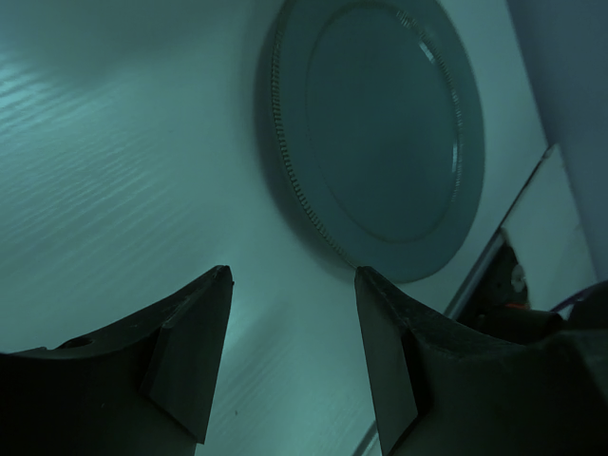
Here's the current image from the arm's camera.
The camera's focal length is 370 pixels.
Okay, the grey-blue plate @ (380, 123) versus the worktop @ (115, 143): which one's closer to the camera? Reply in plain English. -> The worktop is closest.
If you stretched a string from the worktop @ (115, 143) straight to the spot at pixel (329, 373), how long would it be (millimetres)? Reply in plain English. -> I get 176 millimeters.
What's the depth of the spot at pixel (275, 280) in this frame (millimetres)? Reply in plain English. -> That's 210 millimeters.
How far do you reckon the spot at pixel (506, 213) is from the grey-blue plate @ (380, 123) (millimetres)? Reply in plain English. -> I get 216 millimeters.
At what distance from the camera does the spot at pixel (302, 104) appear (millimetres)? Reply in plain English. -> I'd say 211 millimeters.
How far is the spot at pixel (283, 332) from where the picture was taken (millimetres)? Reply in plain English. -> It's 212 millimeters away.
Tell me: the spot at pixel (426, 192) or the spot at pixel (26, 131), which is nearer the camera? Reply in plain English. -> The spot at pixel (26, 131), it seems.
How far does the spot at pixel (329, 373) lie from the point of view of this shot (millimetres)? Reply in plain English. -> About 233 millimeters.
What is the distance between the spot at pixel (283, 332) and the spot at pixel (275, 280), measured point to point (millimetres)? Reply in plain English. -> Around 31 millimeters, point to point.
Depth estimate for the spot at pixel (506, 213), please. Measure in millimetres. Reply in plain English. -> 391 millimeters.
